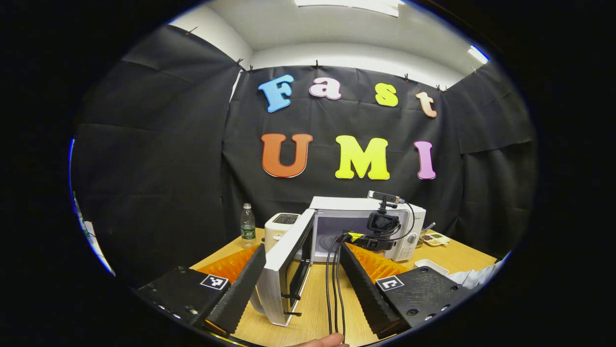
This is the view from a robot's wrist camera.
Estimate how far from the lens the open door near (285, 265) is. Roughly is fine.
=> approx. 16 cm
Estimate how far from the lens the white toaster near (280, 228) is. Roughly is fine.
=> approx. 46 cm
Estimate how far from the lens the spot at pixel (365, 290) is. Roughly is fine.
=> approx. 7 cm
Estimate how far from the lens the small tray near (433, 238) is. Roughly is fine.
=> approx. 52 cm
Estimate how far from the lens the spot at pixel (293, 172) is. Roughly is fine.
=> approx. 86 cm
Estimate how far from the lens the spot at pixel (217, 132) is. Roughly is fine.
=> approx. 79 cm
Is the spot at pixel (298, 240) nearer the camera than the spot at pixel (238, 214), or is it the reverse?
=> the spot at pixel (298, 240)
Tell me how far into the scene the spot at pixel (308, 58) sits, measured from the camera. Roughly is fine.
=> approx. 99 cm
